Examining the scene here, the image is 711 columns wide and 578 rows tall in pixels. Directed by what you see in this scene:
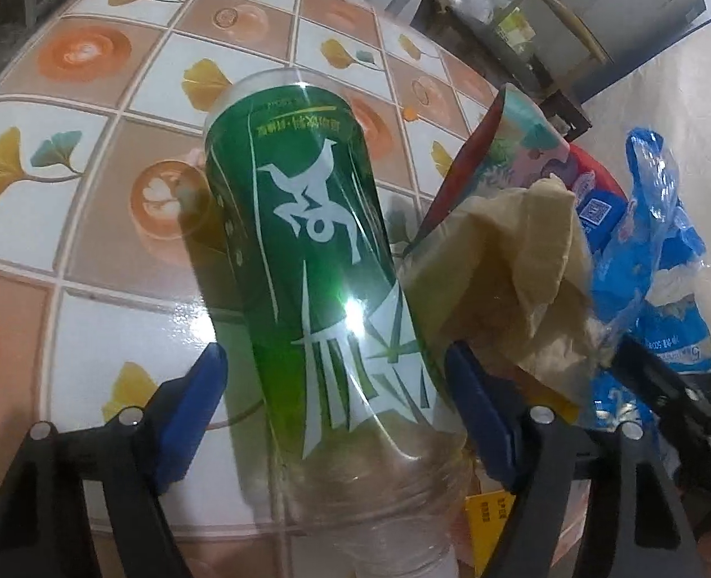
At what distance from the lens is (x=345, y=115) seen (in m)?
0.12

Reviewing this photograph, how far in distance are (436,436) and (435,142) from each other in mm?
254

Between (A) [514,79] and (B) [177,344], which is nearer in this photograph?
(B) [177,344]

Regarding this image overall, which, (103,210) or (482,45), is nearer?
(103,210)

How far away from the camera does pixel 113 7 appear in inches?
5.88

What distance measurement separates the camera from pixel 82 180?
12.0 cm

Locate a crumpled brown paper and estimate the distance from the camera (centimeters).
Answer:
(522,271), 10.0 centimeters

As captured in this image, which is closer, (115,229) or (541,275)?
(541,275)

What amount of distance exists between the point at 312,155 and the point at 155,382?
0.347ft

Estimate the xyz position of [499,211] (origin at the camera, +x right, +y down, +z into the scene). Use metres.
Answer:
(0.043, -0.023, 0.097)

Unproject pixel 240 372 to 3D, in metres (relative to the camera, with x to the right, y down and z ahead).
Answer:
(-0.049, 0.036, 0.141)

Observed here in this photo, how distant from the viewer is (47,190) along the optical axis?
0.356ft

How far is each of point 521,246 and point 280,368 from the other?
0.08 metres

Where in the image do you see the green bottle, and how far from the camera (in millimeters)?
[314,260], 104 millimeters

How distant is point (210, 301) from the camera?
5.61 inches

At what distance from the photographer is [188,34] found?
0.18 m

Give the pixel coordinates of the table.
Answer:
[54, 214]

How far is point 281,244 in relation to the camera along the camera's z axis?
0.346 ft

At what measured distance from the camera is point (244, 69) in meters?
0.20

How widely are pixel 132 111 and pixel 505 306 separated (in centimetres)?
20.4
